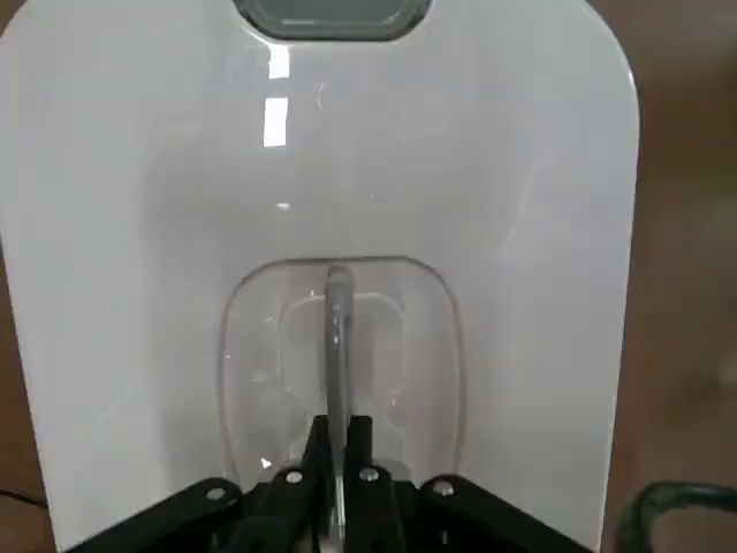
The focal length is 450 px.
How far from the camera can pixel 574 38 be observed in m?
0.15

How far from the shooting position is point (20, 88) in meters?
0.14

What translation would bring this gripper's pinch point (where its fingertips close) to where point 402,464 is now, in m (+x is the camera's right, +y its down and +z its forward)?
(0.021, 0.018, 0.017)

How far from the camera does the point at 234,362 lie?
161 millimetres

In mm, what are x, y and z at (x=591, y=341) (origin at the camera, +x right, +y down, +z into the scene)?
(87, 25, 174)

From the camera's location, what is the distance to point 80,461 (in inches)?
6.33

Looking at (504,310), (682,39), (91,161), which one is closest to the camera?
(91,161)

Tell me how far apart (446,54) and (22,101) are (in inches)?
5.28

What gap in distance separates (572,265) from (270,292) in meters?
0.11

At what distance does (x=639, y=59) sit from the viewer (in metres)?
0.46

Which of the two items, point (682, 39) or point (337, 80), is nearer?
point (337, 80)

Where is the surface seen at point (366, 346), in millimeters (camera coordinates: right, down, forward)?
(-1, 25, 166)

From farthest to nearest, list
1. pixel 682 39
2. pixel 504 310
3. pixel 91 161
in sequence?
pixel 682 39
pixel 504 310
pixel 91 161

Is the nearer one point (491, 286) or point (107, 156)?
point (107, 156)

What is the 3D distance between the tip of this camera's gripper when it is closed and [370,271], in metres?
0.06

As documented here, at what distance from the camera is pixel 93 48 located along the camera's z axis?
13.6 cm

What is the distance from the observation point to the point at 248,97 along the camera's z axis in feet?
0.47

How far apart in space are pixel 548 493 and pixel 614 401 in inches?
1.90

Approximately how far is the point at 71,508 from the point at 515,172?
0.20 m

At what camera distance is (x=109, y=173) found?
144 mm

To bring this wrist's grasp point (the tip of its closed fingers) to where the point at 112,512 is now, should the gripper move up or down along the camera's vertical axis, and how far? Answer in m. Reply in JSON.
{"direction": "down", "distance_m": 0.034}

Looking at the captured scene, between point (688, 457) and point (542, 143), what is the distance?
64.5 centimetres

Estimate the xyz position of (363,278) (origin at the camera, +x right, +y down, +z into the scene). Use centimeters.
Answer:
(-0.2, 0.0, 16.1)

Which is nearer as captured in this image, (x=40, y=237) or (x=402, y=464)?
(x=40, y=237)

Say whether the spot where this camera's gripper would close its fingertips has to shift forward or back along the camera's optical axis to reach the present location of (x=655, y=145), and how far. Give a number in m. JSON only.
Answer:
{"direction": "forward", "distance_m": 0.332}

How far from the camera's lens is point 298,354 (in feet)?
0.54
